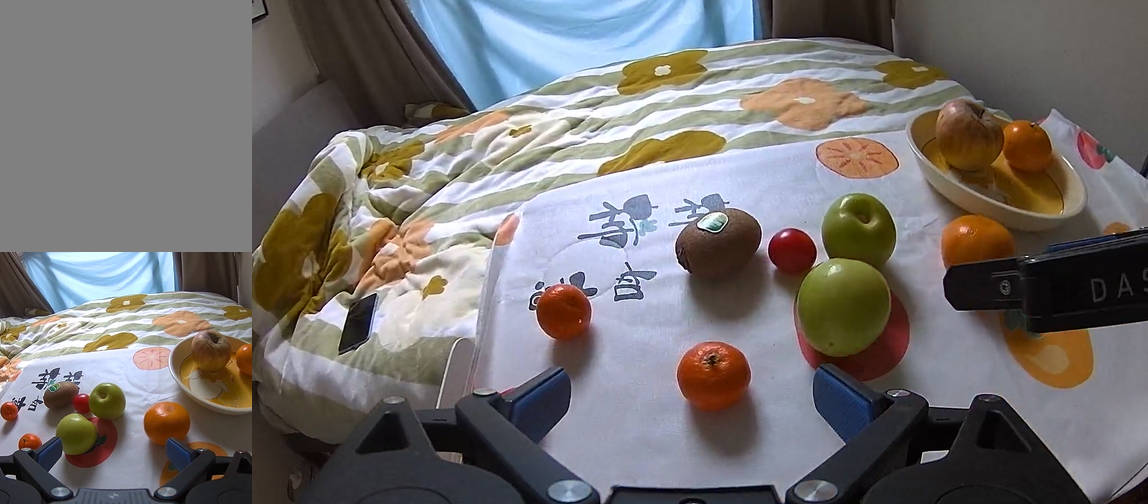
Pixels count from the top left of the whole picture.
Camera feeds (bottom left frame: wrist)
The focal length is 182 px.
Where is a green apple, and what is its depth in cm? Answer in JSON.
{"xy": [76, 434], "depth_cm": 21.4}
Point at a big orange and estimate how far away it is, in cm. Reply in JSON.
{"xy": [166, 423], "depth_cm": 19.8}
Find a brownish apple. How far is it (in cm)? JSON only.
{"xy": [211, 350], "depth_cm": 23.9}
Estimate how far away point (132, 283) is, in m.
1.34
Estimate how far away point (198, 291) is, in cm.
114.6
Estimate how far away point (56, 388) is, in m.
0.29
